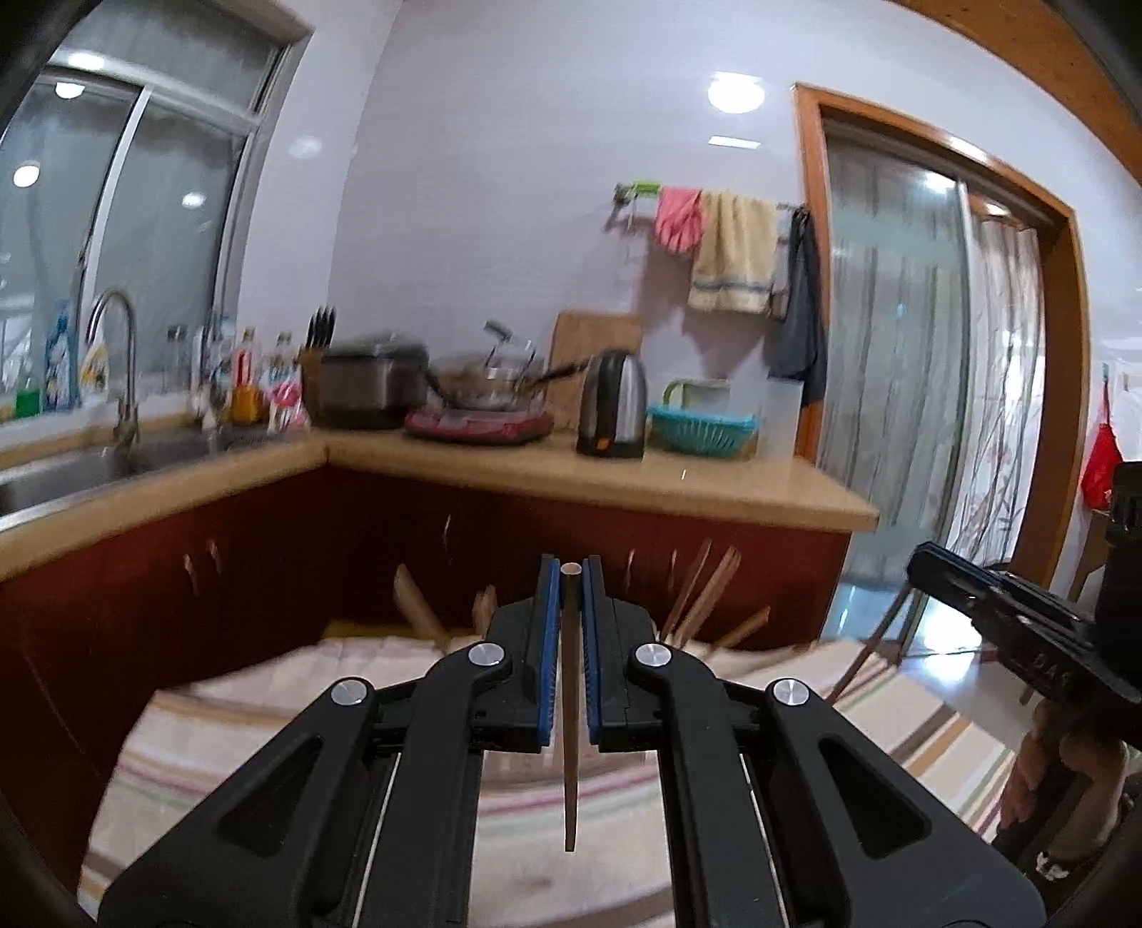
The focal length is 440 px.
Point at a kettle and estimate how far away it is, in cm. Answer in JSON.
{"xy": [612, 414], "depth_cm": 88.3}
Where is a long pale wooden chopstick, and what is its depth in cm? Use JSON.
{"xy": [704, 552], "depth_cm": 74.2}
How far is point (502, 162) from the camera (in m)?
1.226
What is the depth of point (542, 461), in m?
0.864
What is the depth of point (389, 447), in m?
0.884
